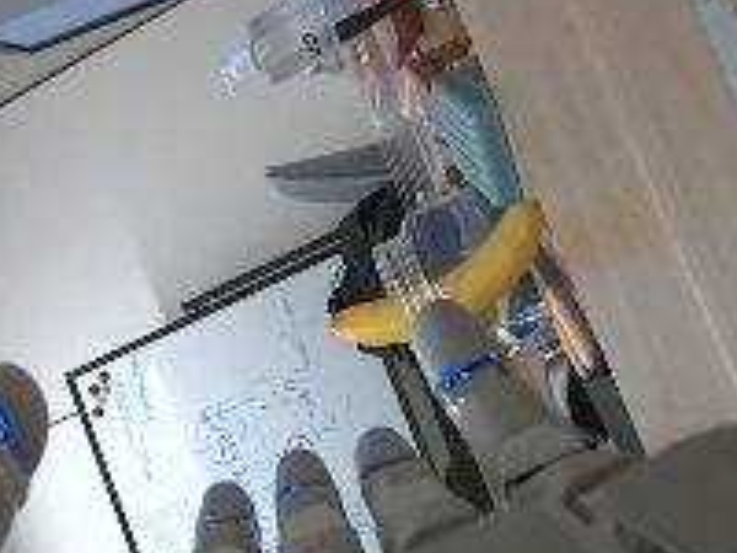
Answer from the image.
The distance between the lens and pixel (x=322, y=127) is 2.32 meters.
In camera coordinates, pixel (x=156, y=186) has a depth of 2.31 meters.
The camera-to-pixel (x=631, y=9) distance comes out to 0.33 meters.
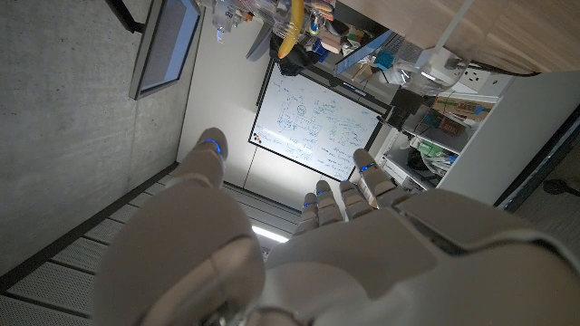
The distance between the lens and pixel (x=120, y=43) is 1.24 meters.
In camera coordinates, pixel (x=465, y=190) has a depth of 1.37 meters.
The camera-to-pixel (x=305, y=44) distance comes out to 1.40 meters.
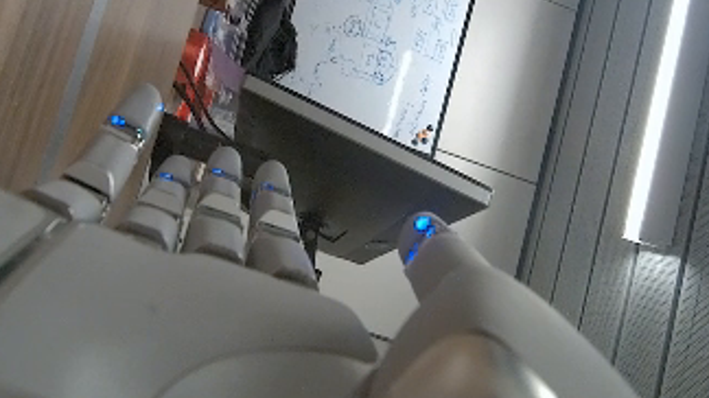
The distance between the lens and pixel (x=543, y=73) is 2.55 meters.
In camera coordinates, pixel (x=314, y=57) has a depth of 2.03 meters.
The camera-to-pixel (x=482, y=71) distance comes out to 2.47 meters.
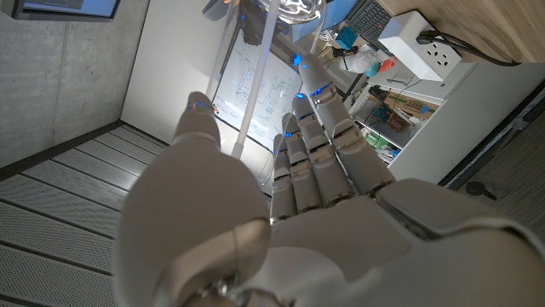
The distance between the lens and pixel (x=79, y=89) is 1.49 meters.
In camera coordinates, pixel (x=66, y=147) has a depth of 1.56 meters.
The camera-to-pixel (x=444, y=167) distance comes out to 1.37 meters.
